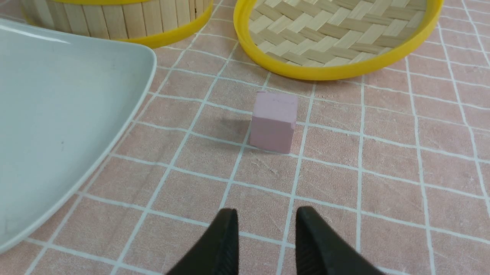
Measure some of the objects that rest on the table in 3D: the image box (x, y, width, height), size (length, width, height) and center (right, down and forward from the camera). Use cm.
1. pink cube: [250, 91, 48, 63]; [3.4, 3.4, 3.3]; [2.4, -1.1, 28.3] cm

